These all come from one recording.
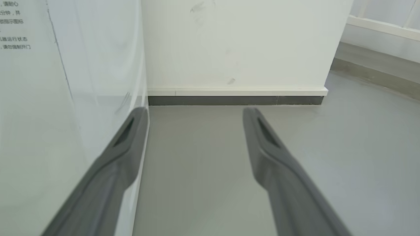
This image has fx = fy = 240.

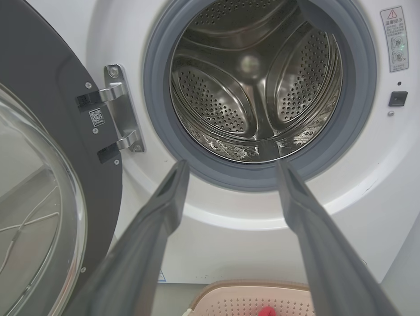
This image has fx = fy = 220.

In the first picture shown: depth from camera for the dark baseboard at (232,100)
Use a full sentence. The photo places the dark baseboard at (232,100) at a depth of 37.9 inches.
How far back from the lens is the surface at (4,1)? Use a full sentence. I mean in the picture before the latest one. Looking through the camera, the surface at (4,1) is about 6.3 inches away.
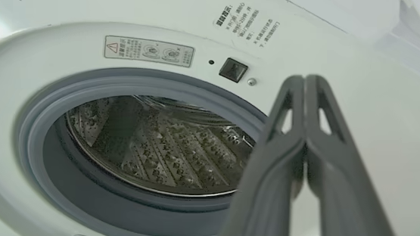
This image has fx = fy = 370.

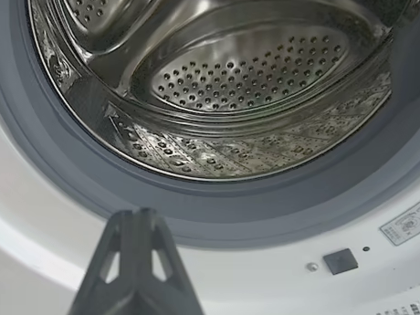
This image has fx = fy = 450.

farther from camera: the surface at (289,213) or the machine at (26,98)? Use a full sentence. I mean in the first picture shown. Given the surface at (289,213) and the machine at (26,98), the farther one from the lens is the machine at (26,98).
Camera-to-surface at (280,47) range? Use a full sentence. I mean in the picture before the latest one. The surface at (280,47) has a depth from the camera of 12.6 inches.
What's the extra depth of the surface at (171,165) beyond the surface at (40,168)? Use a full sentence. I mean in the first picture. Relative to the surface at (40,168), the surface at (171,165) is further back by 17.9 inches.
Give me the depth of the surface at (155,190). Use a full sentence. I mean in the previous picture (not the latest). The photo places the surface at (155,190) at a depth of 27.4 inches.
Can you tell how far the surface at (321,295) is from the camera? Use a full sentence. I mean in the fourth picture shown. The z-distance from the camera to the surface at (321,295) is 16.0 inches.
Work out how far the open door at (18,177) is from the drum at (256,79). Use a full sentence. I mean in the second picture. The straight-line distance between the open door at (18,177) and the drum at (256,79) is 23.8 inches.
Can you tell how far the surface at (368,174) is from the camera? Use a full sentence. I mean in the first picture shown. The surface at (368,174) lies at roughly 29.5 inches from the camera.
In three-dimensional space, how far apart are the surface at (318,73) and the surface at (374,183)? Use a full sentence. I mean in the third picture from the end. The Euclidean distance from the surface at (318,73) to the surface at (374,183) measures 17.3 inches.
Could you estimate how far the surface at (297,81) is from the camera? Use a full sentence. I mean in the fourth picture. The photo places the surface at (297,81) at a depth of 29.4 inches.
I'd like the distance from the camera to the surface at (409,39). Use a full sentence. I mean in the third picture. The estimated depth of the surface at (409,39) from the camera is 14.4 inches.
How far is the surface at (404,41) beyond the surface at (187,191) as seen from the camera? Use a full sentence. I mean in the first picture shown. Relative to the surface at (187,191), the surface at (404,41) is further back by 25.1 inches.
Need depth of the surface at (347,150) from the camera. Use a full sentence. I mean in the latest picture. The estimated depth of the surface at (347,150) from the camera is 15.2 inches.
